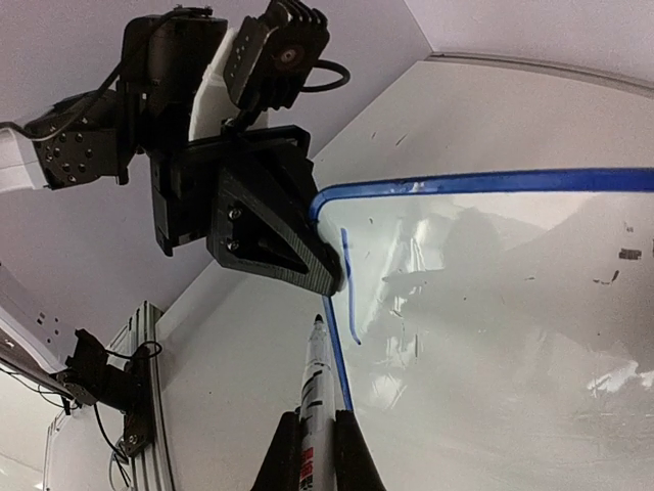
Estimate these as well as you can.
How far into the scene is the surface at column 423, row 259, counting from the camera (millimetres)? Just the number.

125

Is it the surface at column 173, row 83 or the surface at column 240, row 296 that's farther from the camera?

surface at column 240, row 296

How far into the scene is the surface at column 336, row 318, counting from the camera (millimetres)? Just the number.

174

